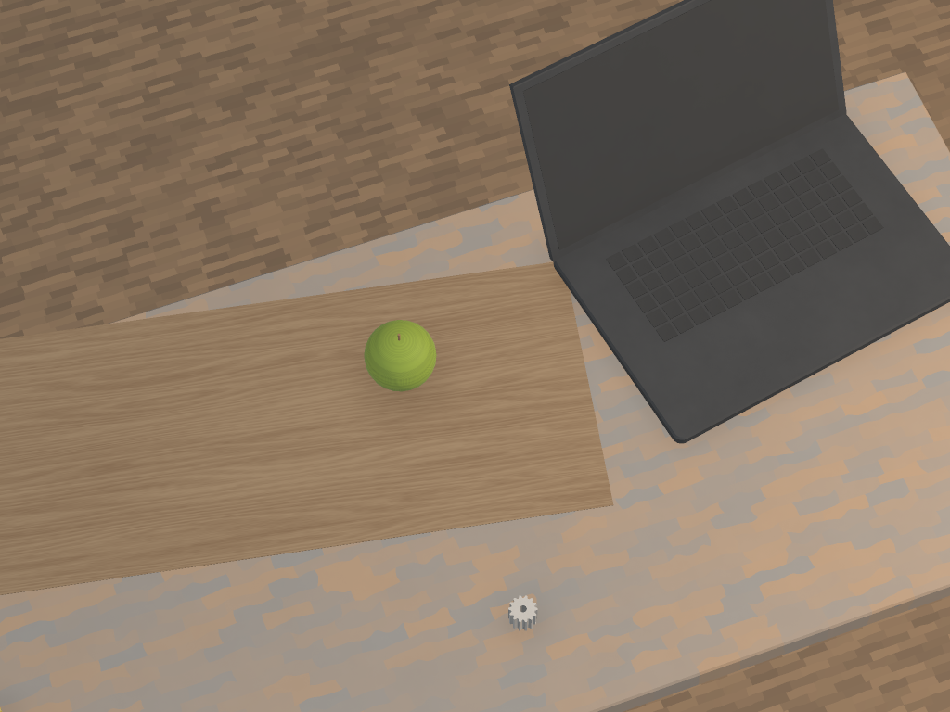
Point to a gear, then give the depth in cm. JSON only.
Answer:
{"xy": [522, 613], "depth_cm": 227.4}

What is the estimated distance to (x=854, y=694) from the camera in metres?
3.059

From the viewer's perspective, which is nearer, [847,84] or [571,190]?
[571,190]

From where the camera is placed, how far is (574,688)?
2262mm

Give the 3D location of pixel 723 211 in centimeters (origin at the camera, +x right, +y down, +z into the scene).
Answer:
(25.3, -14.7, 249.3)

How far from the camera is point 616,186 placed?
245.2cm

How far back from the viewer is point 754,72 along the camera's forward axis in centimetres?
245.8

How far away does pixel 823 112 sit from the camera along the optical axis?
2.533 meters

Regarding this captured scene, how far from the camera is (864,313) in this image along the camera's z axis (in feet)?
7.990

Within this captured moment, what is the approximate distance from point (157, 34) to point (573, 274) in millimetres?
1282

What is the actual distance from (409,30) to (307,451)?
1300mm

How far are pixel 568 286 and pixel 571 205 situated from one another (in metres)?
0.084

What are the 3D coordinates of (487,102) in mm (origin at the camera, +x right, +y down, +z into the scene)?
(18, -362, 3486)

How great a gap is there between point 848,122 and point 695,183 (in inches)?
7.13

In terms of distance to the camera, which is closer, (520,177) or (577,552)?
(577,552)

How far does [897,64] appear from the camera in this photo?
11.529 feet

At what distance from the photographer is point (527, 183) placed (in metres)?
3.421

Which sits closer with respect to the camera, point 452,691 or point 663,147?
point 452,691
